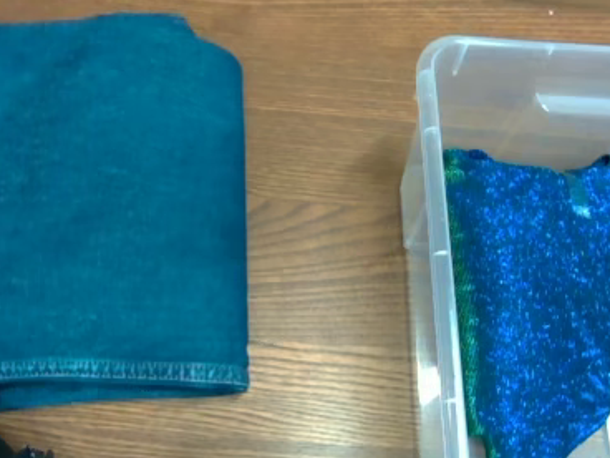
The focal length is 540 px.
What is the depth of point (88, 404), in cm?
38.1
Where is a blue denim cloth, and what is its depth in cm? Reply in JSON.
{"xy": [83, 199], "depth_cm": 36.6}
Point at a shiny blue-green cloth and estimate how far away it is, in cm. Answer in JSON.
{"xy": [595, 332], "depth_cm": 37.5}
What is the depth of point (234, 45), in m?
0.496
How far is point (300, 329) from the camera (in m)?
0.412
